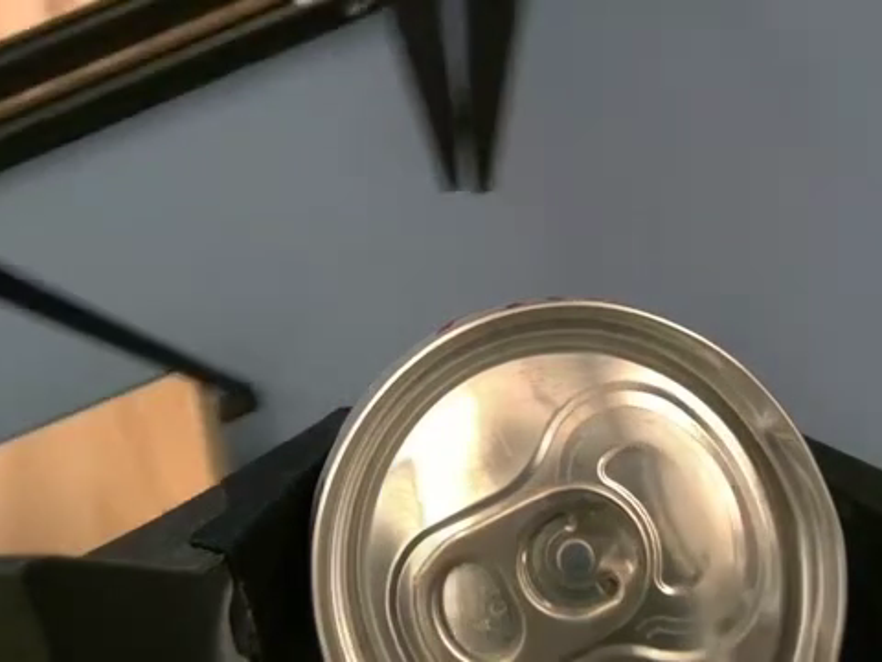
offset from gripper axis to the light-wood board @ (56, 488) ... Left 175 millimetres / down 73 millimetres.
